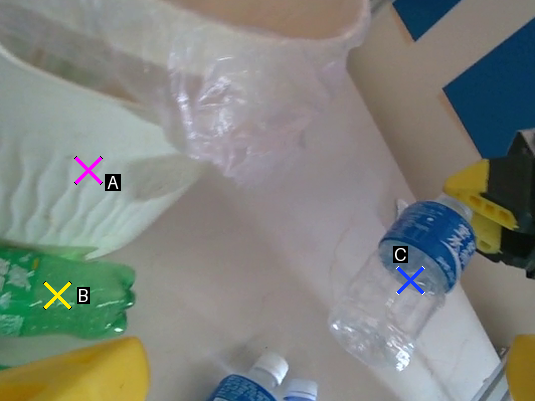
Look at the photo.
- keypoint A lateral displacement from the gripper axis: Left 127 mm.
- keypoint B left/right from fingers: Left 189 mm.
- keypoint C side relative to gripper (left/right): Right.
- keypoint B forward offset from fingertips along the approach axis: 153 mm.
